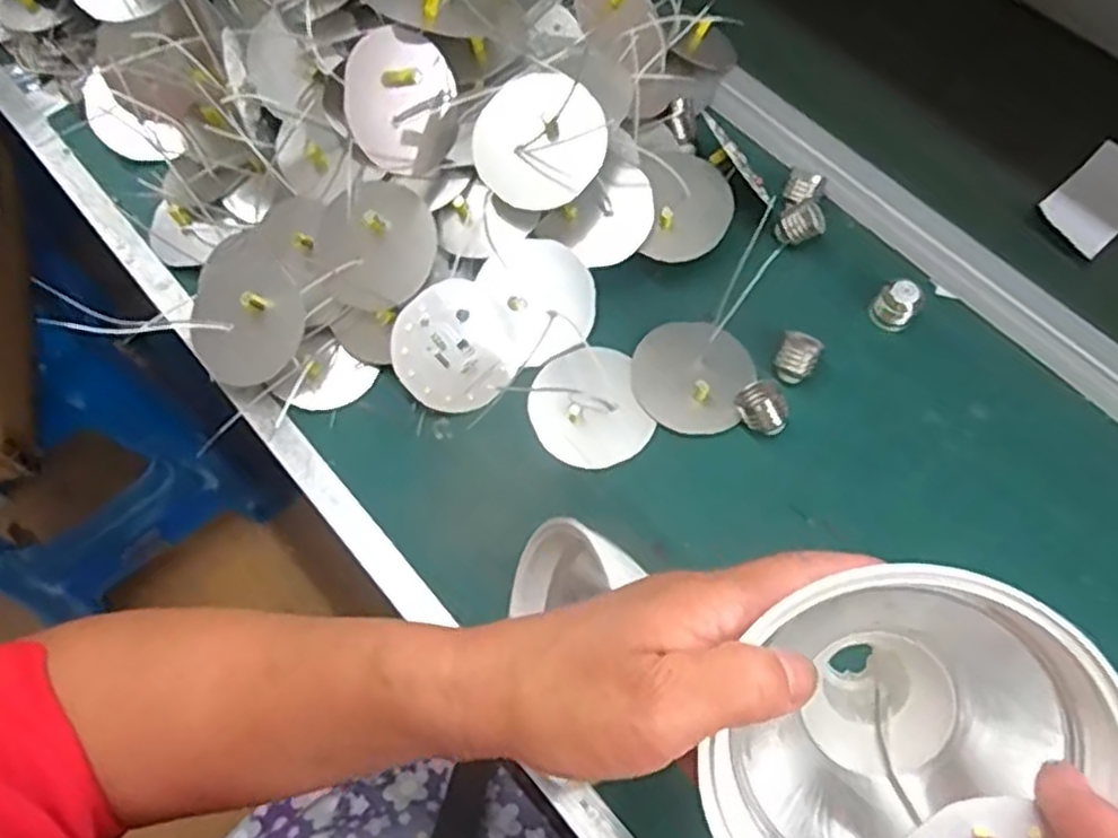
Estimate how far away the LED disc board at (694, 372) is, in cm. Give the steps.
Edges: (631, 376), (757, 376)
True size ≈ 7.6 cm
Apparent size = 757 − 631 = 126 px
Focal length ≈ 780 px
Depth = focal length × true size ÷ apparent size = 780 × 7.6 ÷ 126 = 47.0 cm
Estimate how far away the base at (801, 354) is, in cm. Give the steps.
Edges: (807, 334), (786, 384)
True size ≈ 3.3 cm
Apparent size = √((807 − 786)² + (384 − 334)²) = 54 px
Depth = focal length × true size ÷ apparent size = 780 × 3.3 ÷ 54 = 47.7 cm
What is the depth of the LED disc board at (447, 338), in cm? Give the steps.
Edges: (455, 278), (455, 414)
True size ≈ 8.0 cm
Apparent size = 414 − 278 = 136 px
Depth = focal length × true size ÷ apparent size = 780 × 8.0 ÷ 136 = 45.9 cm
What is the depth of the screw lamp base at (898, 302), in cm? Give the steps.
Edges: (914, 282), (879, 328)
True size ≈ 3.6 cm
Apparent size = √((914 − 879)² + (328 − 282)²) = 58 px
Depth = focal length × true size ÷ apparent size = 780 × 3.6 ÷ 58 = 48.4 cm
